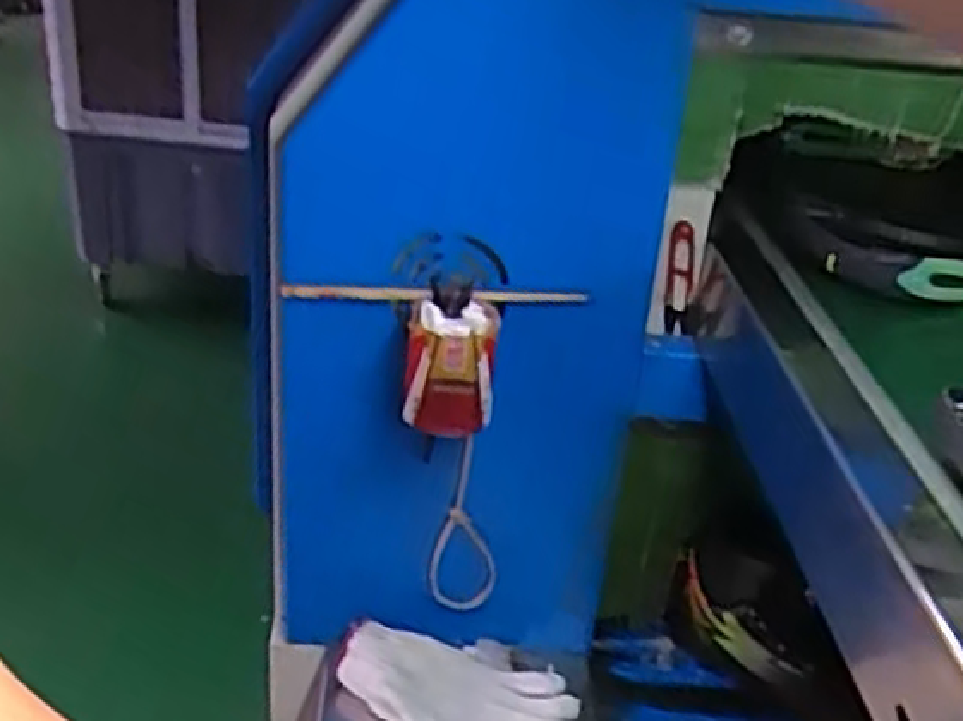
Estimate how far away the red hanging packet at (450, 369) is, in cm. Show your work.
Edges: (470, 298), (458, 439)
Physical span: about 10.6 cm
Apparent span = sqrt((470 - 458)^2 + (439 - 298)^2) = 142 px
Focal length: about 1160 px
Depth = focal length * physical span / apparent span = 1160 * 10.6 / 142 = 86.6 cm
